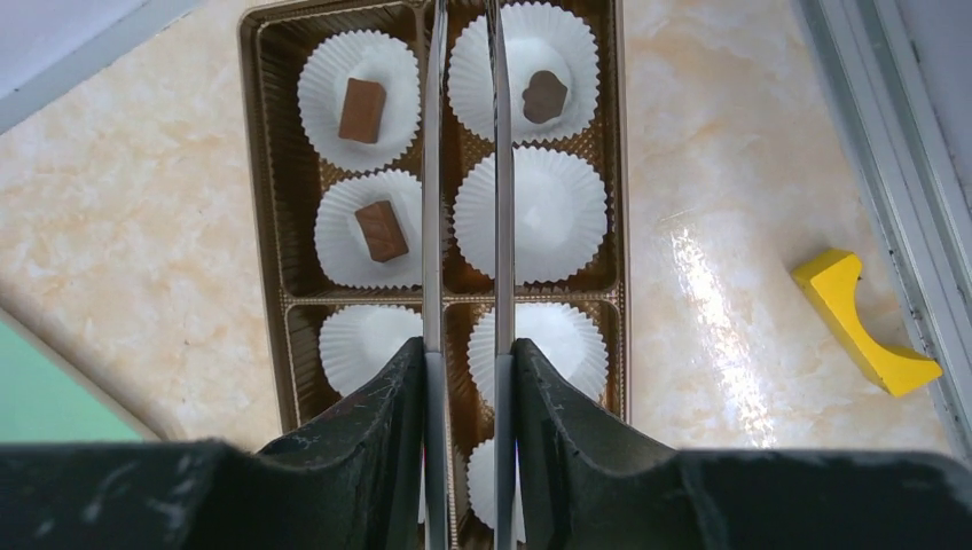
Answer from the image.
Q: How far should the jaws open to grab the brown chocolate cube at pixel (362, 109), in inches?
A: 0.9 inches
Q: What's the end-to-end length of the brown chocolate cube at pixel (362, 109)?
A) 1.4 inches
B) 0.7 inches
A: A)
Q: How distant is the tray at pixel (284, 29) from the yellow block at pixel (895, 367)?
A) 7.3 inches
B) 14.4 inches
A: B)
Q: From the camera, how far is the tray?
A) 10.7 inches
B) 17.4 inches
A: A)
